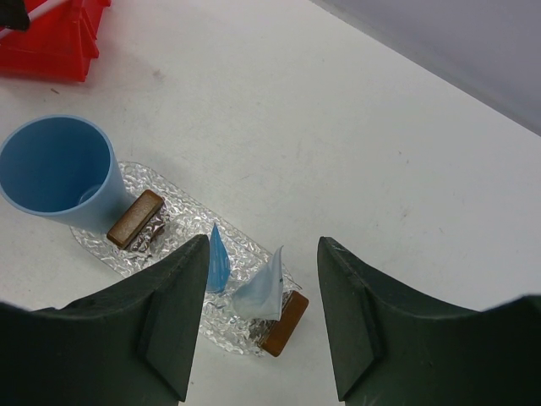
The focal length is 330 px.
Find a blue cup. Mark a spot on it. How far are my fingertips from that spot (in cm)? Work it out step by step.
Where the fingertips would meet: at (262, 243), depth ≈ 14.9 cm
Blue cup: at (61, 177), depth ≈ 33.0 cm
Ahead = object depth − fingertip depth = 33.0 − 14.9 = 18.1 cm
Right of the fingertips ≈ -20.5 cm
Down from the fingertips ≈ -4.3 cm
Total distance = √(ahead² + right² + down²) = √(18.1² + (-20.5)² + (-4.3)²) = 27.7 cm
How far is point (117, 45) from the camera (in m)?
0.453
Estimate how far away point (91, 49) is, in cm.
41.9
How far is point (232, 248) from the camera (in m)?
0.392
